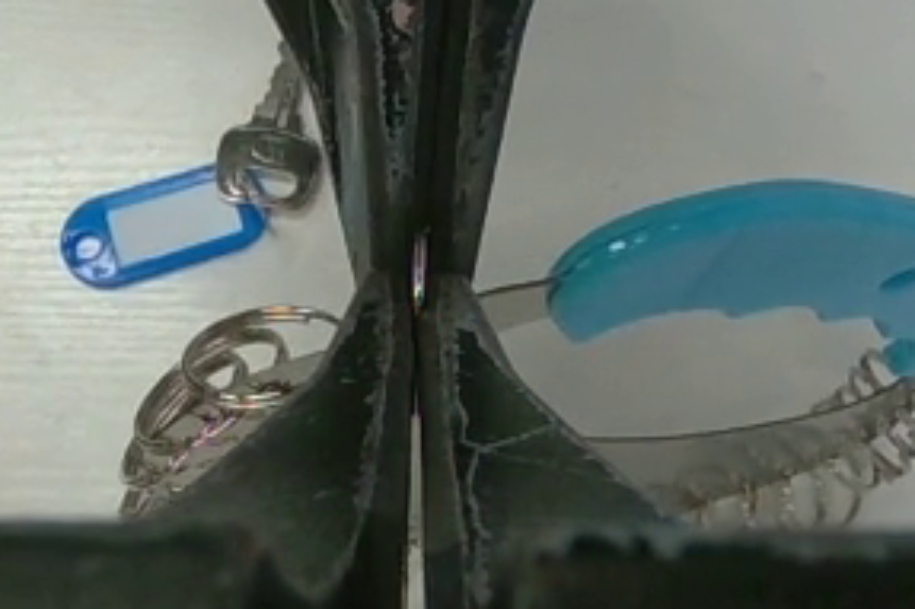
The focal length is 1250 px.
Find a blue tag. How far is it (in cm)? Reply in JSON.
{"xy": [151, 231], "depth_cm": 28.9}
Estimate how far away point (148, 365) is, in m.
0.280
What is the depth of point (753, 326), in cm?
29.5
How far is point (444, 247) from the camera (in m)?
0.146
